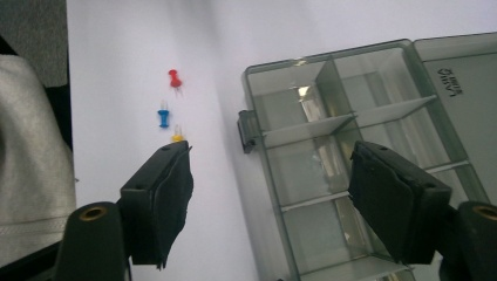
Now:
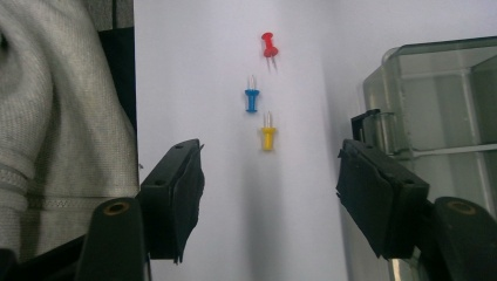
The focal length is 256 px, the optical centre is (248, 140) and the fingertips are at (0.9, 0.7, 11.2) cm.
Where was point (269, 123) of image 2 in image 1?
[179, 135]
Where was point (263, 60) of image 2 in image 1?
[171, 89]
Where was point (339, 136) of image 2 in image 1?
[233, 139]
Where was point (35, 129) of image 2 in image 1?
out of view
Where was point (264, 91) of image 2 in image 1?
[173, 111]
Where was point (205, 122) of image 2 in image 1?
[128, 138]
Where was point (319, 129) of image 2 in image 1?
[217, 136]
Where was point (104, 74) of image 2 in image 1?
[48, 116]
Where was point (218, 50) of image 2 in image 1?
[136, 85]
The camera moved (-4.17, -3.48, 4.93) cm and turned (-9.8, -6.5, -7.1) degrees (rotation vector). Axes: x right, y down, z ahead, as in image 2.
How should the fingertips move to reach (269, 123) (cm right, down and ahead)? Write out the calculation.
Same point in image 1: (179, 135)
Lens distortion: small
Corrected for the turn = (179, 135) rotated by (9.8, 6.5, 7.1) degrees = (212, 85)
Disparity in x = 212 - 269 = -57 px
Pixels from centre = 212 - 248 = -36 px
Depth = (focal length × move right - pixels from centre × move ahead) / disparity = (256 × (-4.17) - (-36) × 4.93) / (-57) = (-1067.52 - (-177.48)) / (-57) = -890.04 / (-57) = 15.6 cm
Right of the camera = (x - centre x) × depth / focal length = (269 - 248) × 15.6 / 256 = 1.3 cm
Down from the camera = (y - centre y) × depth / focal length = (123 - 140) × 15.6 / 256 = -1.0 cm
Offset = (right, down, depth) - fingertips = (1.3, -1.0, 15.6) - (0.9, 0.7, 11.2) = (0.4, -1.7, 4.4) cm
Would the fingertips close on that exact spot? no
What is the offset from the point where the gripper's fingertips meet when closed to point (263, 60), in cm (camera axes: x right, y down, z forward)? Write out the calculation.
Same point in image 1: (171, 89)
Lens distortion: small
Corrected for the turn = (171, 89) rotated by (9.8, 6.5, 7.1) degrees = (208, 36)
Disparity in x = 208 - 263 = -55 px
Pixels from centre = 208 - 248 = -40 px
Depth = (focal length × move right - pixels from centre × move ahead) / disparity = (256 × (-4.17) - (-40) × 4.93) / (-55) = (-1067.52 - (-197.2)) / (-55) = -870.32 / (-55) = 15.8 cm
Right of the camera = (x - centre x) × depth / focal length = (263 - 248) × 15.8 / 256 = 0.9 cm
Down from the camera = (y - centre y) × depth / focal length = (60 - 140) × 15.8 / 256 = -4.9 cm
Offset = (right, down, depth) - fingertips = (0.9, -4.9, 15.8) - (0.9, 0.7, 11.2) = (0.0, -5.6, 4.6) cm
Would the fingertips close on that exact spot? no
